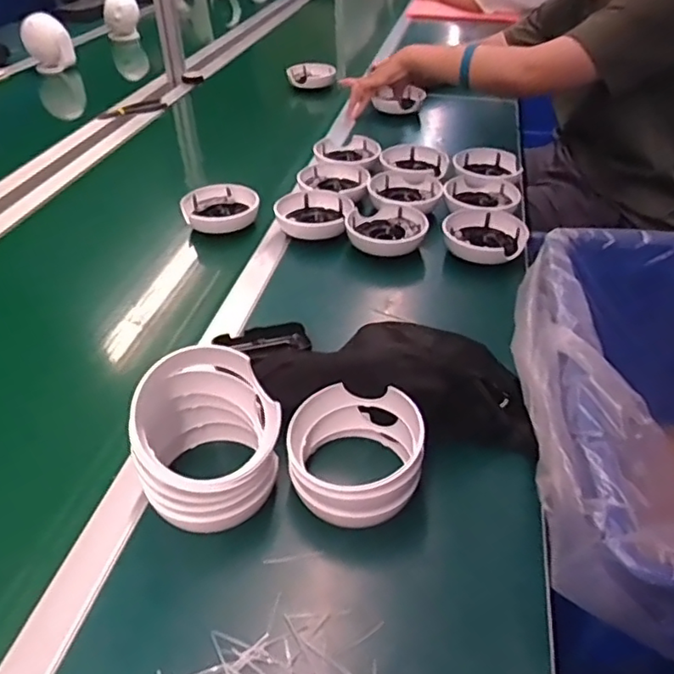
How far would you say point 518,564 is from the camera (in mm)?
501

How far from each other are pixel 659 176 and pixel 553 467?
3.934 ft

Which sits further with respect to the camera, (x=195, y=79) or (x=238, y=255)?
(x=195, y=79)

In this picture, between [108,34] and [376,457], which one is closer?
[376,457]

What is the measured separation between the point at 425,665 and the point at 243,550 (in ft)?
0.559

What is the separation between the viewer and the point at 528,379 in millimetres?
500

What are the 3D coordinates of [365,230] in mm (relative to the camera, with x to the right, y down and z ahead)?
(43, -160, 887)

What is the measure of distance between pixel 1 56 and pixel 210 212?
1.233 m

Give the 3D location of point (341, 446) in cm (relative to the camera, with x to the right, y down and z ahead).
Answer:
(0.5, 10.8, 58.1)

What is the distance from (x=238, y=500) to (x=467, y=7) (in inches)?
91.18

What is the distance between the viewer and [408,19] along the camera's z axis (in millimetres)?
2216

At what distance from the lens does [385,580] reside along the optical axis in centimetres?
47.7

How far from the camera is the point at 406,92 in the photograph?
1.382m

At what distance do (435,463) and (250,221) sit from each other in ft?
1.787

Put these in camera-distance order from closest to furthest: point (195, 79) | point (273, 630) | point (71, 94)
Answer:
1. point (273, 630)
2. point (195, 79)
3. point (71, 94)

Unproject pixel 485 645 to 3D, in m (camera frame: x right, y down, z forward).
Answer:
(0.112, 0.233, 0.446)

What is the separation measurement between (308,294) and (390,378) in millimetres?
355

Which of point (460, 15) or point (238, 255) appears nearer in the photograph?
point (238, 255)

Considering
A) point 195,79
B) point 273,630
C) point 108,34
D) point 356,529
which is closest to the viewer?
point 273,630

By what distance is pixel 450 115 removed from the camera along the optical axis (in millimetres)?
1293

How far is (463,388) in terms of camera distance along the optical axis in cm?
56.5

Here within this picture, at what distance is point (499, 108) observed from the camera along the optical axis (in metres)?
1.243

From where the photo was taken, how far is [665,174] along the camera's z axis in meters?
1.357
